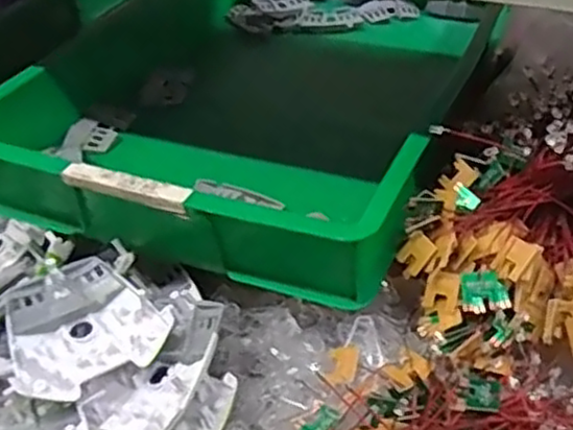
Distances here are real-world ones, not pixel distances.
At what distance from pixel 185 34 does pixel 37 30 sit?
187 millimetres

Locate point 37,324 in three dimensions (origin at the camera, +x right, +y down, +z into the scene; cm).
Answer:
(-17.0, 7.5, 53.2)

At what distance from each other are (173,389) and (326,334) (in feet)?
0.385

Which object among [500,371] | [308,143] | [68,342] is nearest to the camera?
[500,371]

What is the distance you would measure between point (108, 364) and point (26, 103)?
281 millimetres

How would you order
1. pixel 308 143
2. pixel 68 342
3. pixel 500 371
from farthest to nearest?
pixel 308 143 → pixel 68 342 → pixel 500 371

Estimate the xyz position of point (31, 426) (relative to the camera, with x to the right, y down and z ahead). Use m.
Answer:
(-0.158, 0.133, 0.489)

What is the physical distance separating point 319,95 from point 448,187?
263 mm

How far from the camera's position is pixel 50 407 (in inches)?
19.92

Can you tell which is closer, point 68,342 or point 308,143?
point 68,342

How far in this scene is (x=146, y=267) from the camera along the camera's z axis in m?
0.606

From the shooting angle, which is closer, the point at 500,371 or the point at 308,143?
the point at 500,371

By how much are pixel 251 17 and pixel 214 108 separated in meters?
0.184

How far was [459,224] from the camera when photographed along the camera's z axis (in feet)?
1.617

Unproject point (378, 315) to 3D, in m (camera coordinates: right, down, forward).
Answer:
(0.068, 0.072, 0.517)

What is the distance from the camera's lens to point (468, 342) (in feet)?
1.530

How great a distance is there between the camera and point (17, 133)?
0.681 metres

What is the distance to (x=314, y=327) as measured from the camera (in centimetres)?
55.1

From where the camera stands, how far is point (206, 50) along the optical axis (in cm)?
80.6

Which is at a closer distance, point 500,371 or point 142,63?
point 500,371

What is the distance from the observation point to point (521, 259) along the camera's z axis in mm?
453

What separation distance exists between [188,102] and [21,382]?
35.5 centimetres

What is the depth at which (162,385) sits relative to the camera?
19.81 inches
